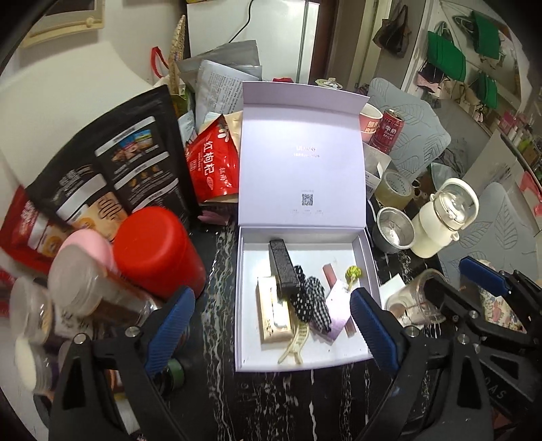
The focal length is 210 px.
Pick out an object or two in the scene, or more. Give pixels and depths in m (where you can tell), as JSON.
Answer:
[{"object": "long black carton", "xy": [284, 268], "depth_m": 0.298}, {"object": "glass cup", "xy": [413, 302]}, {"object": "black snack bag", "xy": [112, 163], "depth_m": 0.195}, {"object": "red canister", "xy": [156, 251], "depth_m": 0.204}, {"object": "tape roll", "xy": [395, 188]}, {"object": "red can", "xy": [388, 131], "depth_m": 0.411}]

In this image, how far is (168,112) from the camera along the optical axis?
21.1 centimetres

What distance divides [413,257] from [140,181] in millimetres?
531

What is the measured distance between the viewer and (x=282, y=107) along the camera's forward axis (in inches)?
12.84

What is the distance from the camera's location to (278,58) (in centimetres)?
64.4

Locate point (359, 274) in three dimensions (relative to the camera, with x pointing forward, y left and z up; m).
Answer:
(0.333, -0.155, -0.079)

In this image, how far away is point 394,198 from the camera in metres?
0.42

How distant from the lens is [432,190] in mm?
1321

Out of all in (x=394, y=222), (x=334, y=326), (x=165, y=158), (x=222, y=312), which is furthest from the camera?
(x=394, y=222)

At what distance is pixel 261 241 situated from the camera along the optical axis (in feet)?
1.22

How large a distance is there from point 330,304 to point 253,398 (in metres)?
0.20

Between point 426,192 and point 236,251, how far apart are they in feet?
5.86

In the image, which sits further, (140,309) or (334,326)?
(334,326)

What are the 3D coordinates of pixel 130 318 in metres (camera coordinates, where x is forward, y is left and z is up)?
(0.169, 0.147, -0.094)

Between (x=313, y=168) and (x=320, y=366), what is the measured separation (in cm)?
30.4

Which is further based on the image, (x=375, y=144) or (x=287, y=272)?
(x=375, y=144)

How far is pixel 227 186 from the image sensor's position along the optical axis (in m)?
0.33

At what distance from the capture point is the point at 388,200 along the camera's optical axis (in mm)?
435
